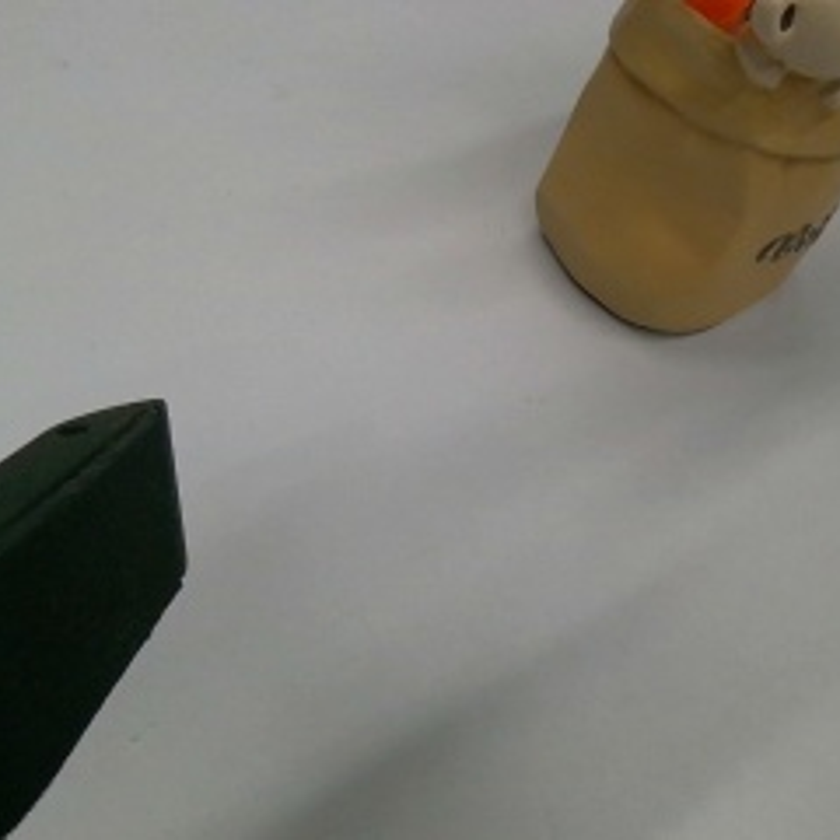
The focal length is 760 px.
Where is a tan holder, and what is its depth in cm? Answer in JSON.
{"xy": [705, 166], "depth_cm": 17.2}
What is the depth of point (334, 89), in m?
0.25
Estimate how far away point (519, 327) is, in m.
0.20
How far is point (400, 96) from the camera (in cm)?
25.3
